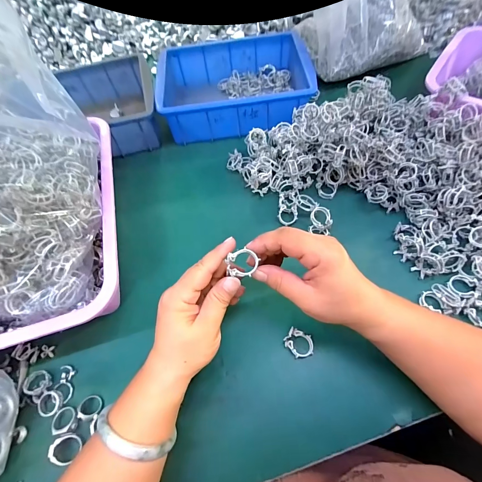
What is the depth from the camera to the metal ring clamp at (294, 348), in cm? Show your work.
Edge pixels: (296, 328), (296, 359)
Actual span parallel to the image plane: about 3.3 cm
Span in the image = 359 - 328 = 31 px
Focal length: about 280 px
Depth = focal length * actual span / span in the image = 280 * 3.3 / 31 = 29.8 cm
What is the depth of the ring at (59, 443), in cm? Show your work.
Edge pixels: (75, 433), (53, 464)
Actual span parallel to the image plane: about 3.6 cm
Span in the image = sqrt((75 - 53)^2 + (464 - 433)^2) = 38 px
Depth = focal length * actual span / span in the image = 280 * 3.6 / 38 = 26.5 cm
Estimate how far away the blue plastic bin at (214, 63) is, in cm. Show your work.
Edge pixels: (155, 99), (316, 77)
Actual span parallel to the image plane: about 28.4 cm
Span in the image = sqrt((316 - 155)^2 + (99 - 77)^2) = 162 px
Depth = focal length * actual span / span in the image = 280 * 28.4 / 162 = 49.1 cm
